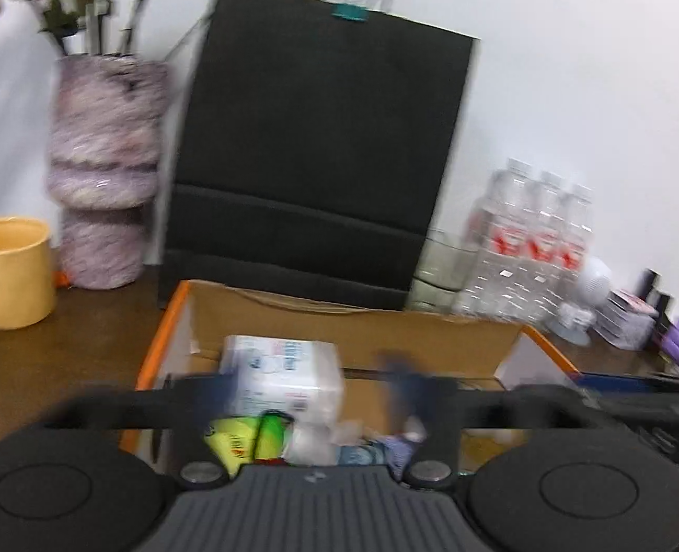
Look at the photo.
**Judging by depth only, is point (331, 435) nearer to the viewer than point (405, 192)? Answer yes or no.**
yes

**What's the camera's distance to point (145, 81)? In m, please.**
0.295 metres

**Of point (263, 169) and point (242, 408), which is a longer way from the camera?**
point (263, 169)

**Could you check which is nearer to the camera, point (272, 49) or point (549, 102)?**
point (272, 49)

